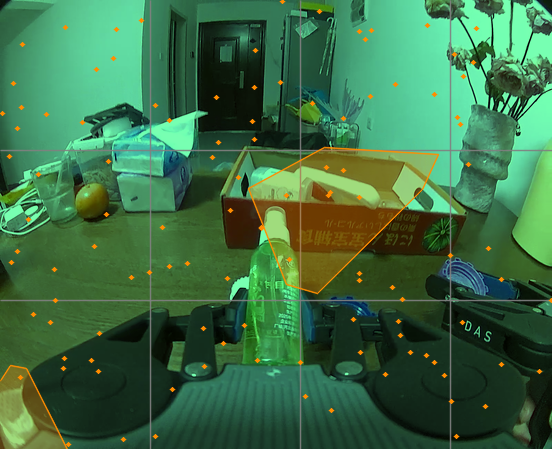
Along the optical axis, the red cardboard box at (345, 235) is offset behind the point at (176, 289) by 4.9 cm.
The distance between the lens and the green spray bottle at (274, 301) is 12.8 cm.
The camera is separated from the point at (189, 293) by 25.3 cm.
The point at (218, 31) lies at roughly 342.1 cm from the camera.
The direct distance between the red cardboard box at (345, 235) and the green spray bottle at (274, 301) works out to 19.8 cm.
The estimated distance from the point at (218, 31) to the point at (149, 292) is 479.8 cm.
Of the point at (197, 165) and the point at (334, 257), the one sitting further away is the point at (197, 165).
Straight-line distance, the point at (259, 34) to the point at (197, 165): 281.7 cm.
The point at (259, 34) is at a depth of 351.8 cm.
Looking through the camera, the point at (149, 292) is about 24.8 cm away.
